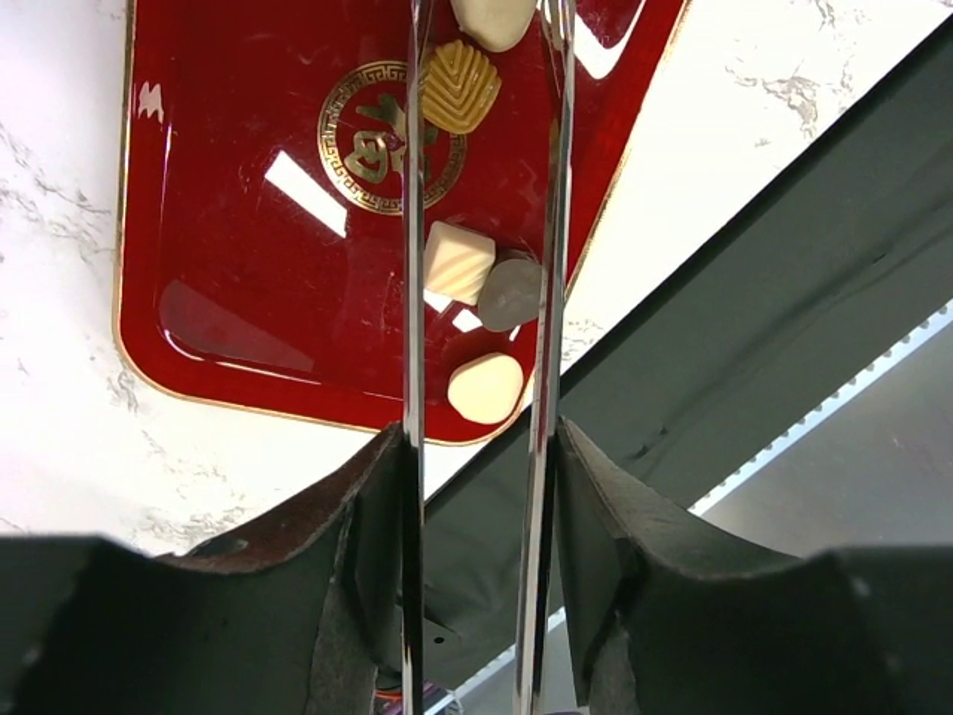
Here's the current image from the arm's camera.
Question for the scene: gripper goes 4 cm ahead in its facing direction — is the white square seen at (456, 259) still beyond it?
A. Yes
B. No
A
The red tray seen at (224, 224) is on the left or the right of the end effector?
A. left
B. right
A
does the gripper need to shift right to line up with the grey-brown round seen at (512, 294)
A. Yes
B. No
A
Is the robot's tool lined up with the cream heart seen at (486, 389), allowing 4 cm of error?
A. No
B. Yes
A
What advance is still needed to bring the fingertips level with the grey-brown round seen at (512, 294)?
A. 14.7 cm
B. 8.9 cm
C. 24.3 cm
B
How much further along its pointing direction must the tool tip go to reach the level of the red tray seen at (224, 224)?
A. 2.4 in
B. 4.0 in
B
